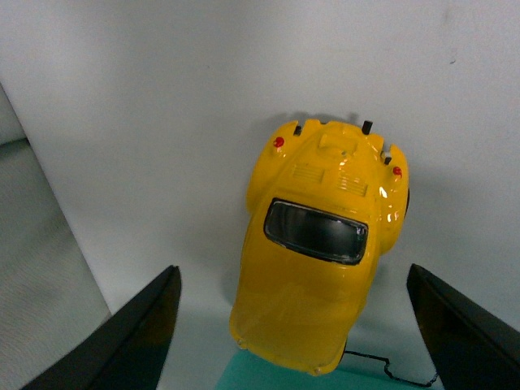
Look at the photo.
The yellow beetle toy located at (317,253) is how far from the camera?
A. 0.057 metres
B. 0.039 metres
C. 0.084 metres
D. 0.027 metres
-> C
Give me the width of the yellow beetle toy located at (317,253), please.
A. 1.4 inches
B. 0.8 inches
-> A
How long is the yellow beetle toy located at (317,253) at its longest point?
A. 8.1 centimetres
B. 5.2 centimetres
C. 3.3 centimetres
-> A
